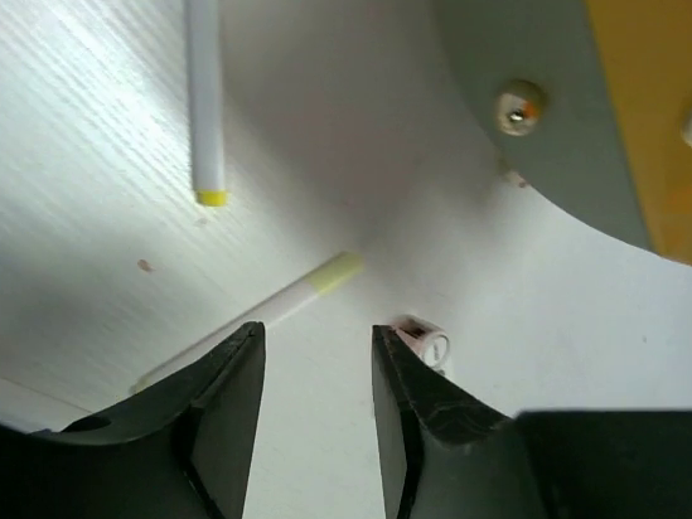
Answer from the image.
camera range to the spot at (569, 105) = 211 millimetres.
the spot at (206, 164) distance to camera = 206 millimetres.
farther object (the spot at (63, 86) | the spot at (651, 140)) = The spot at (651, 140).
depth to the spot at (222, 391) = 92 millimetres.
